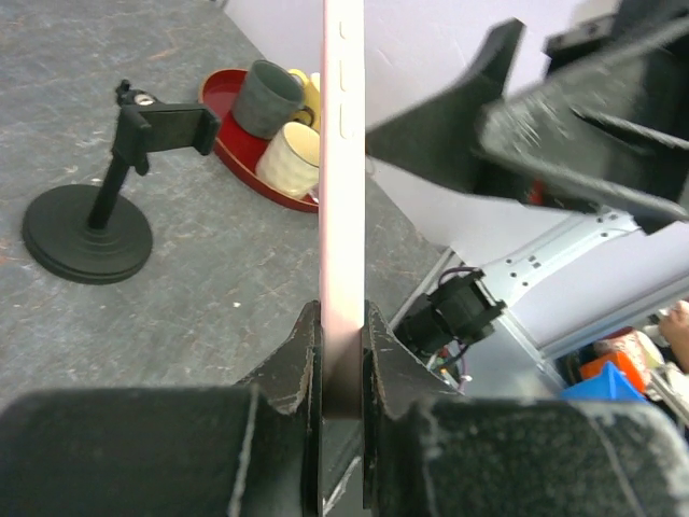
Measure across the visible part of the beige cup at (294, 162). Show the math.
True size ≈ 10.3 cm
Endpoints: (277, 189), (314, 131)
Apparent size = √((314 - 277)² + (189 - 131)²) = 69 px
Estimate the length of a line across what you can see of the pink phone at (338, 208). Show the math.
True size ≈ 1.2 cm
Endpoints: (320, 208), (364, 208)
Apparent size = 364 - 320 = 44 px
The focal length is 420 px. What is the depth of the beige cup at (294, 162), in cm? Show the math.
Depth = focal length × true size / apparent size = 420 × 10.3 / 69 = 62.7 cm
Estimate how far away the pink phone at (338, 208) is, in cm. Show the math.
Depth = focal length × true size / apparent size = 420 × 1.2 / 44 = 11.5 cm
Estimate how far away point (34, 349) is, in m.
0.333
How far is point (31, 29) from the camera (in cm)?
51.6
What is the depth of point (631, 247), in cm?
73.0
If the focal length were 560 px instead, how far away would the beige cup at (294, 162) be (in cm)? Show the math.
Depth = focal length × true size / apparent size = 560 × 10.3 / 69 = 83.6 cm
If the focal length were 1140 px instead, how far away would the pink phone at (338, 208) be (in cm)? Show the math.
Depth = focal length × true size / apparent size = 1140 × 1.2 / 44 = 31.1 cm
